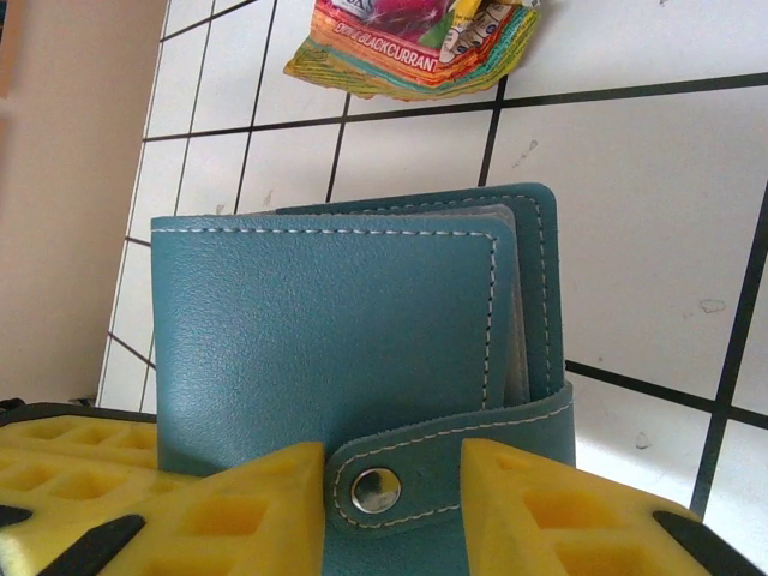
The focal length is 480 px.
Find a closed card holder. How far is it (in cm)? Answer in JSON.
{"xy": [335, 312], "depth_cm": 8.6}
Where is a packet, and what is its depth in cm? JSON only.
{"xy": [415, 48], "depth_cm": 19.4}
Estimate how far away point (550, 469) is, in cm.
7.5
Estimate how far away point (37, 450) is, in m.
0.102
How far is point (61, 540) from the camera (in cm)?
7.7
